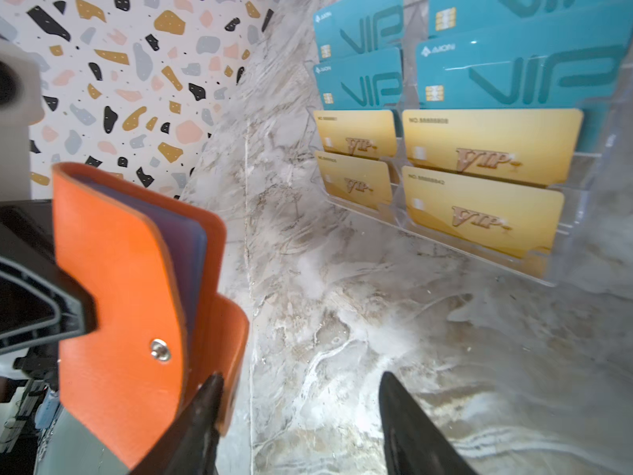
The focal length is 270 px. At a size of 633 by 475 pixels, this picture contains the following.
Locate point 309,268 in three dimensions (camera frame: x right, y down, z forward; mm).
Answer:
(-8, 30, 276)

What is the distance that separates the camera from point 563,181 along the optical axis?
13.3 centimetres

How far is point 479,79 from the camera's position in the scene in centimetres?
14.3

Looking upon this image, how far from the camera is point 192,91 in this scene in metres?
0.62

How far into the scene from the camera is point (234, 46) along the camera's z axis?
64.1 cm

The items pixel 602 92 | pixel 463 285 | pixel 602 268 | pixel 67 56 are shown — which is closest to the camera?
pixel 602 92

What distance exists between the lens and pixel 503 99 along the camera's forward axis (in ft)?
0.46

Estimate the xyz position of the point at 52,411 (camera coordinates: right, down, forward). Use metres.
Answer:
(-0.720, 0.444, 0.684)

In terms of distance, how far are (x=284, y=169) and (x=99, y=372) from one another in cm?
30.1

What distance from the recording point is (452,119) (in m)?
0.15

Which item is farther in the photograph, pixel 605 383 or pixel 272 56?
pixel 272 56

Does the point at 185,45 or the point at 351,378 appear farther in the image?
the point at 185,45

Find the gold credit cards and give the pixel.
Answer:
(489, 143)

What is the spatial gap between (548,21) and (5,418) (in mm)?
1591

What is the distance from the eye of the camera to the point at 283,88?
1.478ft

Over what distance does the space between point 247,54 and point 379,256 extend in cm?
64.9

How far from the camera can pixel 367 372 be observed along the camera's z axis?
20.4 centimetres

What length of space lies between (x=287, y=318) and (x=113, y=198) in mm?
211
